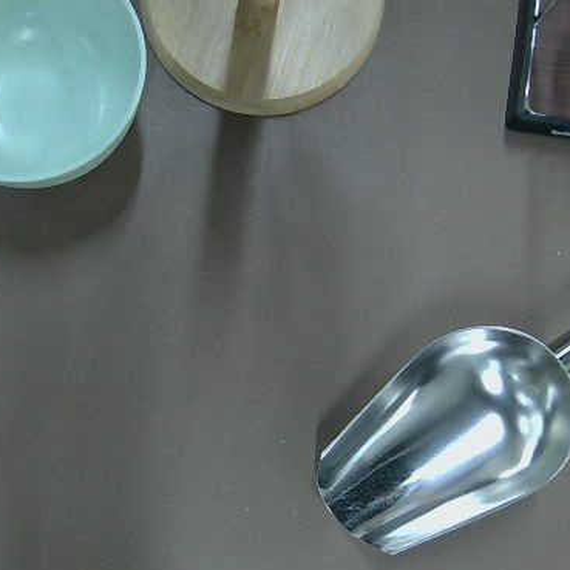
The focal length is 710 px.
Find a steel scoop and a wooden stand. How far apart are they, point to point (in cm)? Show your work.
Steel scoop: at (456, 441), depth ≈ 39.7 cm
Wooden stand: at (263, 47), depth ≈ 43.4 cm
Difference across the image ≈ 25.8 cm
Depth difference = 43.4 - 39.7 = 3.7 cm
Total distance = √(difference across the image² + depth difference²) = √(25.8² + 3.7²) = 26.1 cm
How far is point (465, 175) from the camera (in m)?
0.440
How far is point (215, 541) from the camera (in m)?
0.417
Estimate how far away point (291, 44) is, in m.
0.434
